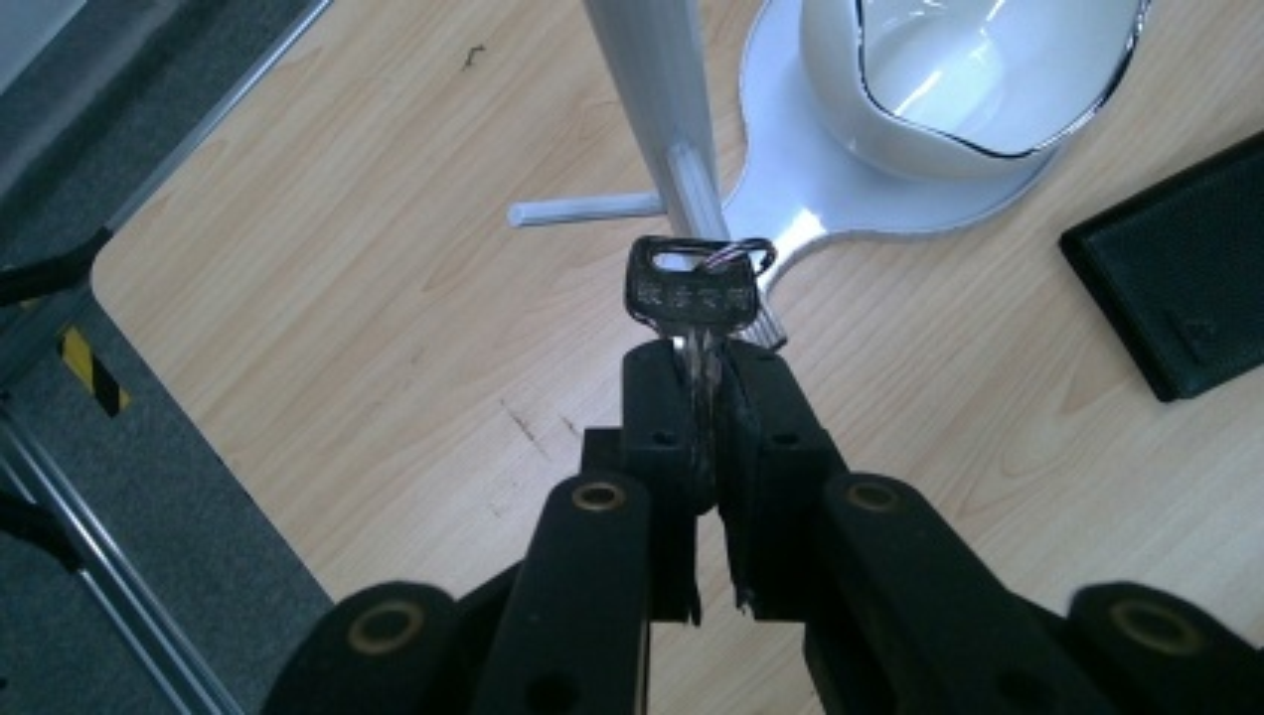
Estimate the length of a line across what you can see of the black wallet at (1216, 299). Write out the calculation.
Physical span ≈ 9.2 cm
Edges: (1159, 185), (1250, 367)
Apparent span = √((1250 - 1159)² + (367 - 185)²) = 203 px
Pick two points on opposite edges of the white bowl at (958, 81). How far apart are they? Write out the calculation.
Physical span ≈ 11.5 cm
Edges: (815, 89), (1110, 89)
Apparent span = 1110 - 815 = 295 px
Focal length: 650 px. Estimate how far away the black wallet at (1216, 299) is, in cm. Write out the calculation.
Depth = focal length · physical span / apparent span = 650 · 9.2 / 203 = 29.5 cm
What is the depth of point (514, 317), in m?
0.365
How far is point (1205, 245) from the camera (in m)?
0.297
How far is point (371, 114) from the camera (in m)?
0.393
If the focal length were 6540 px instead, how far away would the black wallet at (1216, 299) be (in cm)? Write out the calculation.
Depth = focal length · physical span / apparent span = 6540 · 9.2 / 203 = 296.4 cm
